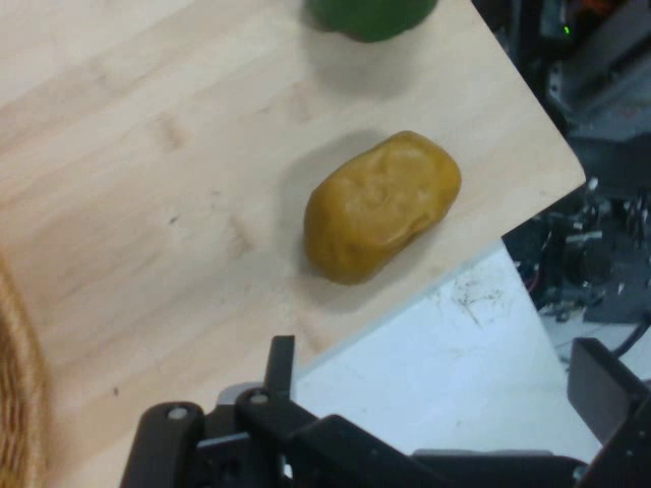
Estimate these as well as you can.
Question: To pick up the yellow-brown potato located at (382, 206), how wide is it across? Round it.
Answer: Around 5 cm.

Question: What's the camera depth reading for the green bell pepper located at (371, 15)? Round it.
Answer: Around 33 cm.

Question: The yellow-brown potato located at (382, 206) — how long is it? Round it.
Answer: Around 9 cm.

